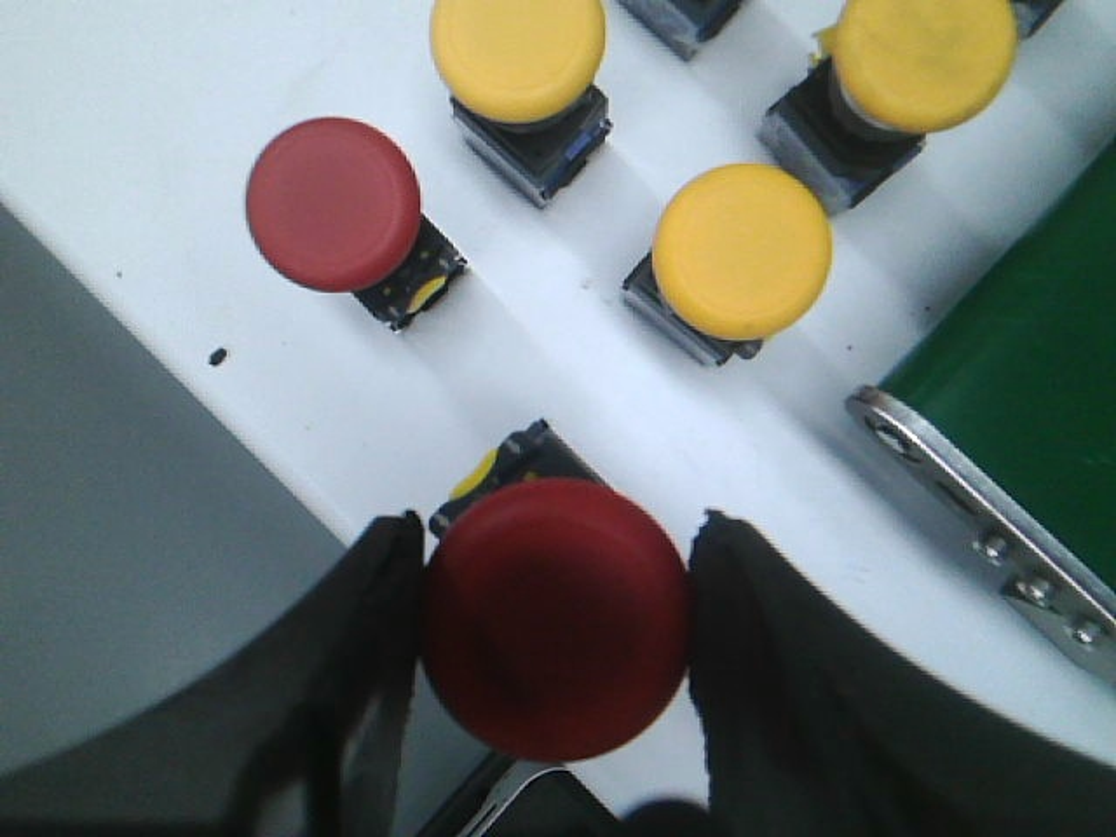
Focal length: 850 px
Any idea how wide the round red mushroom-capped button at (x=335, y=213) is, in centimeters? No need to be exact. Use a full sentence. For the round red mushroom-capped button at (x=335, y=213), the width is 4 cm.
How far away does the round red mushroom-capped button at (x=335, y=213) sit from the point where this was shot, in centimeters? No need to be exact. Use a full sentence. The round red mushroom-capped button at (x=335, y=213) is at a depth of 19 cm.
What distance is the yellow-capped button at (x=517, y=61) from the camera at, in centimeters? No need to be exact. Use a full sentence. Looking through the camera, the yellow-capped button at (x=517, y=61) is about 19 cm away.
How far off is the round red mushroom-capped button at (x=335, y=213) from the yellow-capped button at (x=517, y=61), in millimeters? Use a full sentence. The yellow-capped button at (x=517, y=61) and the round red mushroom-capped button at (x=335, y=213) sit about 51 mm from each other.
